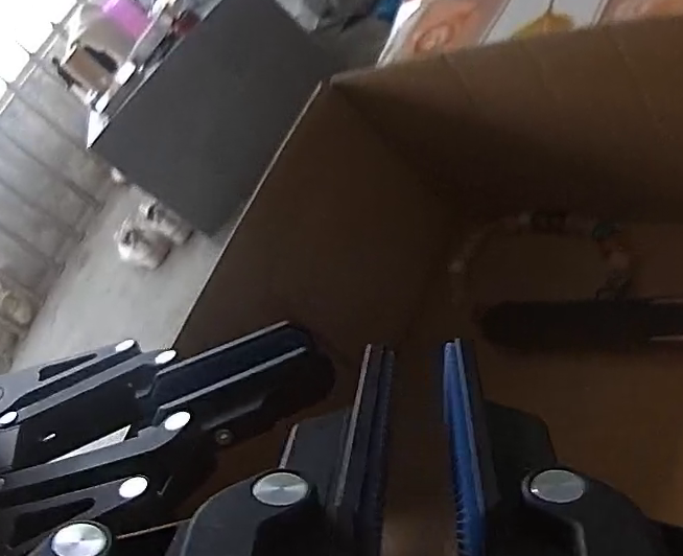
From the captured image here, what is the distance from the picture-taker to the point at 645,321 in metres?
0.24

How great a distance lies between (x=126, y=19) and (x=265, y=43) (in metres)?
0.50

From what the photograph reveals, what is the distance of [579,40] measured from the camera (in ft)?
0.63

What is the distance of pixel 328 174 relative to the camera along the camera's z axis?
307 mm

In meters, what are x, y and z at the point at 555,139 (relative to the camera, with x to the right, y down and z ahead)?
(0.087, -0.056, 0.247)

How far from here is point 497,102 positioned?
0.804ft

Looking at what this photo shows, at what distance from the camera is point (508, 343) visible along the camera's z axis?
0.29 m

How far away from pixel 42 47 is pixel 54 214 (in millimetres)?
644

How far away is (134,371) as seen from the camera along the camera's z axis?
0.21 m

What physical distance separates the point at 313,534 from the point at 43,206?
2.50 m

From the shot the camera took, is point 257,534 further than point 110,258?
No

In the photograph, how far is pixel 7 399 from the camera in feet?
0.71

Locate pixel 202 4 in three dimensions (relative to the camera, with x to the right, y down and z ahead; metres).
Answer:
(-0.345, -0.634, 1.396)

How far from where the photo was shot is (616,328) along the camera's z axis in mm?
246

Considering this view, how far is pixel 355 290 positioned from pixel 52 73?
233.6 centimetres

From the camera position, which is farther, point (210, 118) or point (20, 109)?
point (20, 109)

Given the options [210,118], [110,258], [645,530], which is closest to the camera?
[645,530]

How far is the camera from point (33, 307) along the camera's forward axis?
2.31m

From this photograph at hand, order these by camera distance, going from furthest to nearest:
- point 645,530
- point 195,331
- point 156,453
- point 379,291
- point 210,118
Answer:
point 210,118
point 379,291
point 195,331
point 156,453
point 645,530

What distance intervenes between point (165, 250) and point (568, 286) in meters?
1.56

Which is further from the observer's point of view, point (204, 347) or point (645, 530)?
point (204, 347)

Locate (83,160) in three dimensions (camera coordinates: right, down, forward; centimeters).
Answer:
(-102.1, -43.2, 233.5)

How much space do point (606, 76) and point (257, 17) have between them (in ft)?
4.31
